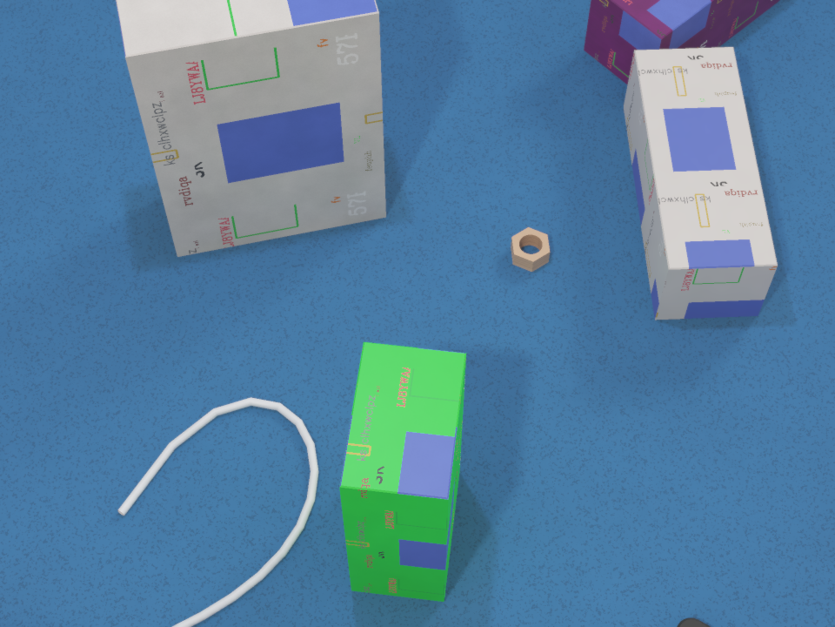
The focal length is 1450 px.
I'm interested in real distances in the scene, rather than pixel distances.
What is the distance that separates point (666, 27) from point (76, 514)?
1.773ft

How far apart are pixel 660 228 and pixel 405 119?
0.764 feet

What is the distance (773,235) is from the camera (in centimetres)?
104.9

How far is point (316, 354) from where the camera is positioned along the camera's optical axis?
0.999 m

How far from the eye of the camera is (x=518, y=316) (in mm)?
1015

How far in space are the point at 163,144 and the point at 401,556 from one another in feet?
1.002

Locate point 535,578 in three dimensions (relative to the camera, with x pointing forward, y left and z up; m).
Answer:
(0.915, -0.075, -0.168)

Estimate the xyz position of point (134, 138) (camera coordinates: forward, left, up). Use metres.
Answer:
(1.096, 0.215, 0.133)

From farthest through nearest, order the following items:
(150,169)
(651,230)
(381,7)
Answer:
(381,7) → (150,169) → (651,230)

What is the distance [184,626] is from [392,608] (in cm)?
12.9

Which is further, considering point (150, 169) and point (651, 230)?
point (150, 169)

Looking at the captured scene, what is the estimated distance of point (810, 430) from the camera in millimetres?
969

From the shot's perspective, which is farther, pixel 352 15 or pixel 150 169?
pixel 150 169

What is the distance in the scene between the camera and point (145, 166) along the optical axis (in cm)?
108.2

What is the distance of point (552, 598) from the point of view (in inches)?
35.77

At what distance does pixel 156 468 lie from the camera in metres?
0.950

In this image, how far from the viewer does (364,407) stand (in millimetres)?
798

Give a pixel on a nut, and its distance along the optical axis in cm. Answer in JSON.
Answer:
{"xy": [530, 239], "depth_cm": 103.9}
